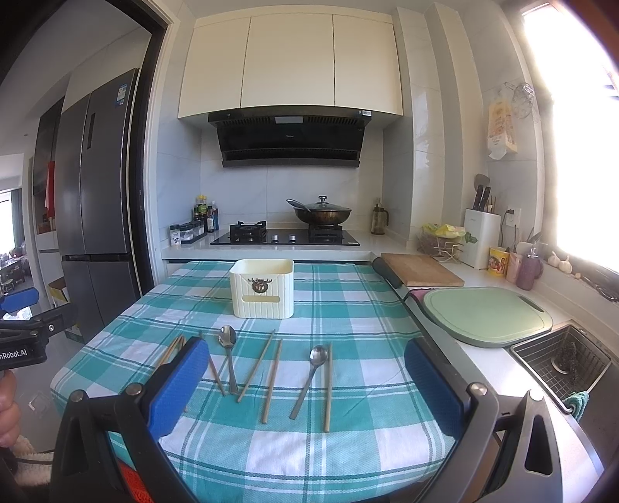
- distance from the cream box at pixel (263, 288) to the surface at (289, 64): 121.0cm
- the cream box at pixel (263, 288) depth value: 57.8cm
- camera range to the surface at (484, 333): 37.7cm
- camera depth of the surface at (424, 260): 85.4cm
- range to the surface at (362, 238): 132.6cm
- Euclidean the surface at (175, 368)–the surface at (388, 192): 152.8cm
